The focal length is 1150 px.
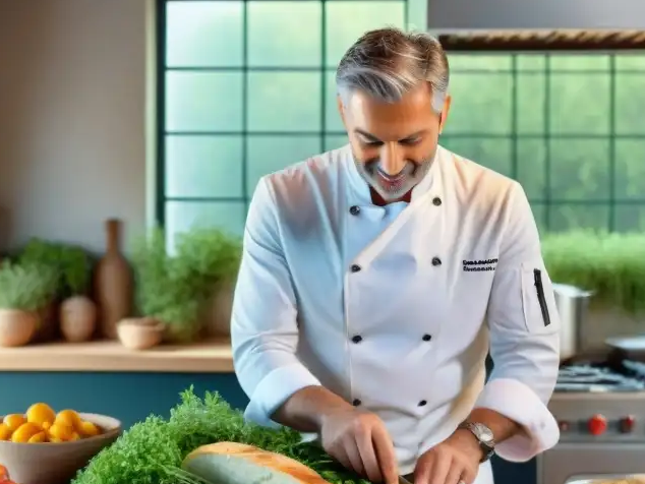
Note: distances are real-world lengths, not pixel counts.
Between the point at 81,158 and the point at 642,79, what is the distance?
2421mm

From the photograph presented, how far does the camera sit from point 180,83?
5.01 meters

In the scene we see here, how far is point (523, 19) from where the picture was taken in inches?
138

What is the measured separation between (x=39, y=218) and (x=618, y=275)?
2392 millimetres

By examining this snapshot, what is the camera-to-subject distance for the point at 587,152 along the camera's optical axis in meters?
5.03

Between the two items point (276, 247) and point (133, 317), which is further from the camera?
point (133, 317)

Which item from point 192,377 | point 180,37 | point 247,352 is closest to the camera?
point 247,352

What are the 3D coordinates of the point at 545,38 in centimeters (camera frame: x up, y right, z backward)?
(71, 78, -402)

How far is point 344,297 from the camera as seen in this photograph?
2.53 meters

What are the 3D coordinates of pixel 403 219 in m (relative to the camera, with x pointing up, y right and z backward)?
(0.05, 0.18, -2.51)

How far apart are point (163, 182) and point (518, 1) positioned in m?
2.05

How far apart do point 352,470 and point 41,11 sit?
333cm

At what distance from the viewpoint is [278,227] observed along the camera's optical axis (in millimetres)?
2546

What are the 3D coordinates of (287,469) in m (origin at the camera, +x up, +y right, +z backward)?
(-0.36, -0.06, -1.82)

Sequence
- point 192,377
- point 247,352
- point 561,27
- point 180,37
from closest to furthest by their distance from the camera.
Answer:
point 247,352 → point 561,27 → point 192,377 → point 180,37

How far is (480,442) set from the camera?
2193mm

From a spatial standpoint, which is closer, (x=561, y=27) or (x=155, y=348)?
(x=561, y=27)

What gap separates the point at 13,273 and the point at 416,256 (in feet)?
8.20

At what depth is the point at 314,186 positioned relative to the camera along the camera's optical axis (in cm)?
259

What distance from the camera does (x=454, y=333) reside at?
8.33 ft

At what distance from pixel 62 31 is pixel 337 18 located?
1.16m

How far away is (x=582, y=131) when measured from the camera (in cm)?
503

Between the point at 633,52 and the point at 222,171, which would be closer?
the point at 633,52
